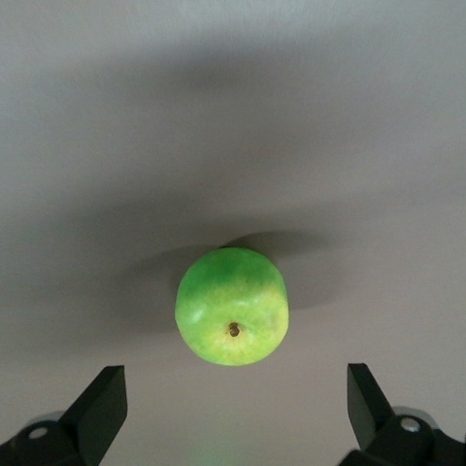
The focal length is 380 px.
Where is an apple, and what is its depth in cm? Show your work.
Location: (233, 306)
Endpoints: (232, 247), (232, 366)
Span in the image = 366 - 247 = 119 px
True span: about 8.4 cm
Distance from the camera = focal length * true span / span in the image = 380 * 8.4 / 119 = 26.8 cm
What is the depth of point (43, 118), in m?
0.25
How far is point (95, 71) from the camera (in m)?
0.24
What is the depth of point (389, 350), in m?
0.35
